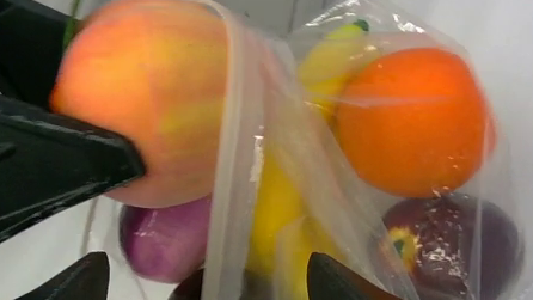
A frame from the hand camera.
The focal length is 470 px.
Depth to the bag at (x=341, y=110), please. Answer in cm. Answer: 23.9 cm.
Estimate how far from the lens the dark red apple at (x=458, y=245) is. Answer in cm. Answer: 22.3 cm.
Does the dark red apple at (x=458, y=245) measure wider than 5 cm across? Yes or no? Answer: Yes.
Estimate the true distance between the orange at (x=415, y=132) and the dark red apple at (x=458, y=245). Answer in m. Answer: 0.058 m.
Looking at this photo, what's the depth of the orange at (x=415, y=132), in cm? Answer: 21.9 cm.
